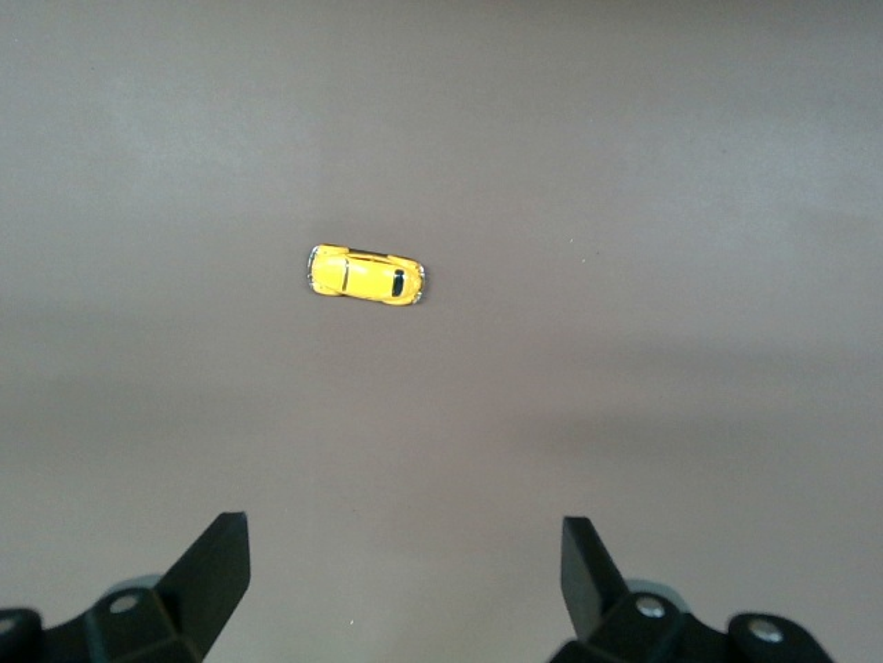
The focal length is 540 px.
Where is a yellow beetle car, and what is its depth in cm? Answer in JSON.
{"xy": [338, 270], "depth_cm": 50.1}
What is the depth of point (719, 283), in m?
0.526
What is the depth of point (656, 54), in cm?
48.6
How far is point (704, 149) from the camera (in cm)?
50.2
